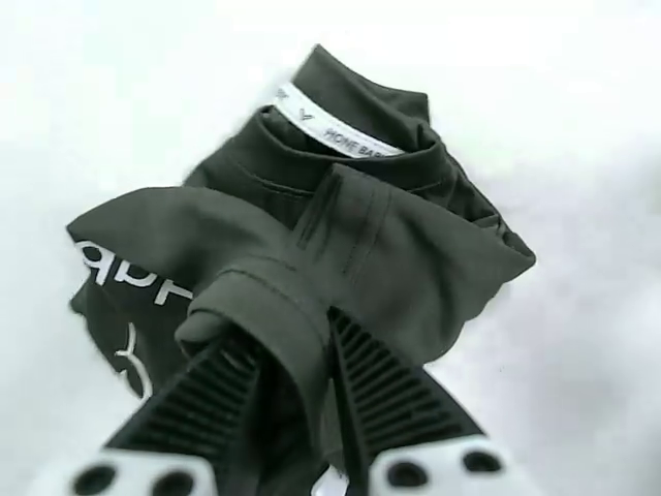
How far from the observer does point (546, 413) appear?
0.721 feet

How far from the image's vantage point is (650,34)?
0.629ft

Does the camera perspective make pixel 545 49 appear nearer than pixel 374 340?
No

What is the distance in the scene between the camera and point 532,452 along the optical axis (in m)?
0.223

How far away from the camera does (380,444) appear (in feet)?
0.264

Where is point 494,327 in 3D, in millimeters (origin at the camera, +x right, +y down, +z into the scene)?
(76, 37, 216)

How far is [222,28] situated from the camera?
20.9 cm

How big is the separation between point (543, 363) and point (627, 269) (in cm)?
5.5

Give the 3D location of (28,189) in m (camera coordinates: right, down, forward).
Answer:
(-0.147, -0.028, 0.229)

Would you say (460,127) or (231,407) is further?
(460,127)

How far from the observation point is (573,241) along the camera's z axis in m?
0.207

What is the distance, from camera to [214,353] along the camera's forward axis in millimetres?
100

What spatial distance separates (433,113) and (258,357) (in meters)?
0.144

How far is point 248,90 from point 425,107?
0.079 metres

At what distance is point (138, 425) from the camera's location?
0.083 m

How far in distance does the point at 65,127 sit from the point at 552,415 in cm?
26.7

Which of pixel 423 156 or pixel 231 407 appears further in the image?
pixel 423 156
